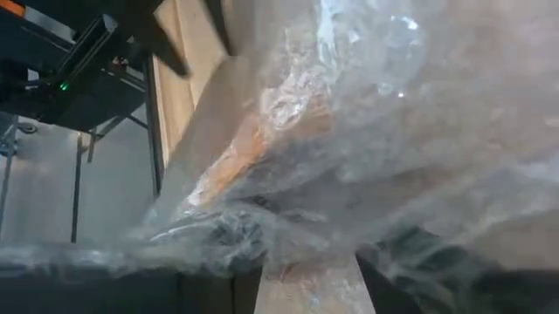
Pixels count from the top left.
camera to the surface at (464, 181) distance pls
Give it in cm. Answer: 13.6 centimeters, roughly.
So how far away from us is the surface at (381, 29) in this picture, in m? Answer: 0.166 meters.
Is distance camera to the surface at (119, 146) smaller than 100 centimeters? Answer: No
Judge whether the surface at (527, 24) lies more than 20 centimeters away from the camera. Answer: No
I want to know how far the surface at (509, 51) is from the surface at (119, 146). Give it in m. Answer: roughly 1.927 meters
